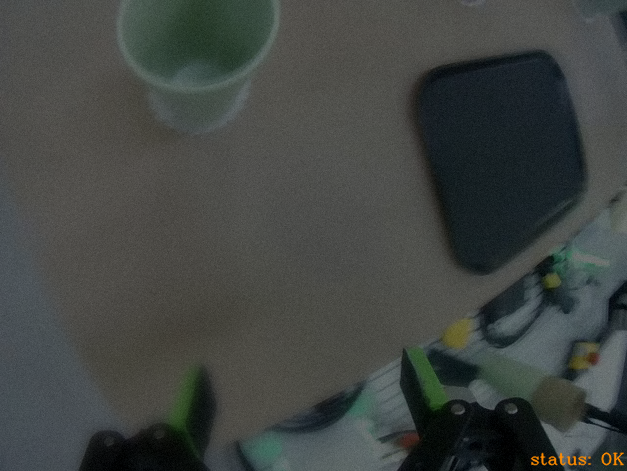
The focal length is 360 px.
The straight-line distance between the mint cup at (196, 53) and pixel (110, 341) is 0.263 meters.
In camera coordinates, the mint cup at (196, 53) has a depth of 0.259 meters.
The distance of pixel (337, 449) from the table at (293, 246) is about 0.323 meters.
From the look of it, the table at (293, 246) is 0.332 meters from the camera.
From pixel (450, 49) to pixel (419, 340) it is 0.358 meters.
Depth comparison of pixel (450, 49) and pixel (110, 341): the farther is pixel (450, 49).
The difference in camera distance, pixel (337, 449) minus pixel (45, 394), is -0.144 meters.
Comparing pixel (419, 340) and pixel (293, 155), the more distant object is pixel (419, 340).
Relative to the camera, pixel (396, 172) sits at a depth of 0.360 meters.
